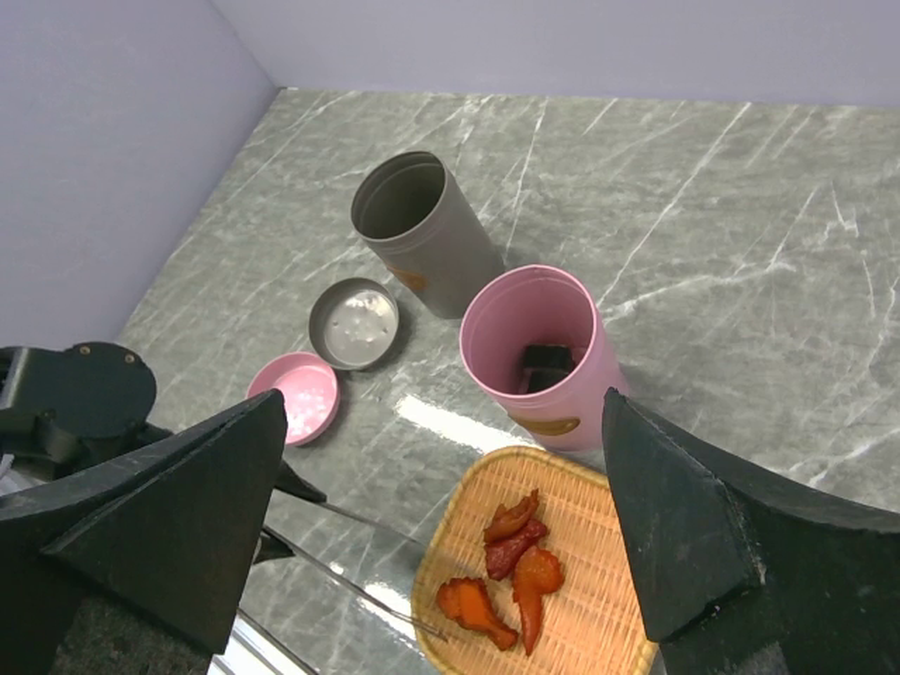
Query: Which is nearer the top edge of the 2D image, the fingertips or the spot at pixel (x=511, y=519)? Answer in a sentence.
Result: The fingertips are nearer the top of the 2D image than the spot at pixel (x=511, y=519).
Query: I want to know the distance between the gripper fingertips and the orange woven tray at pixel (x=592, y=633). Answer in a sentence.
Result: The gap between the jaw tips and the orange woven tray at pixel (x=592, y=633) is about 36.7 centimeters.
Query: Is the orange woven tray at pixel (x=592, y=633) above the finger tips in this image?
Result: No.
